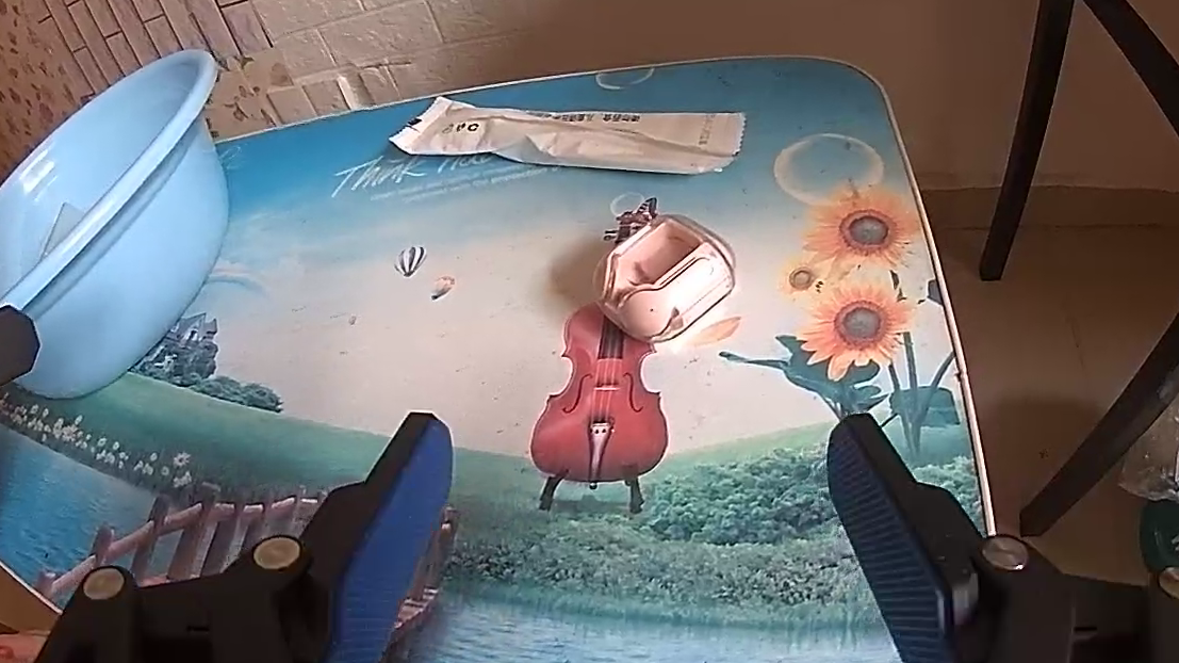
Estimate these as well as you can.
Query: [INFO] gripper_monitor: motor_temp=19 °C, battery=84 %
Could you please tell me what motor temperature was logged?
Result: The logged motor temperature was 19 °C.
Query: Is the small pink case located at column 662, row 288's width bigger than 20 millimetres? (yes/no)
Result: yes
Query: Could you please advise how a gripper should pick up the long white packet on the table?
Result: Please grip it gently across its narrow width near the middle, so the thin wrapper doesn't tear or slip.
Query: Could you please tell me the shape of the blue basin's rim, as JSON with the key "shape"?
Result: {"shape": "round"}
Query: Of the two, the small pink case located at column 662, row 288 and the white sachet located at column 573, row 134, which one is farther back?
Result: the white sachet
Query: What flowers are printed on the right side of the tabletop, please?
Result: Sunflowers with orange-yellow petals are printed there.
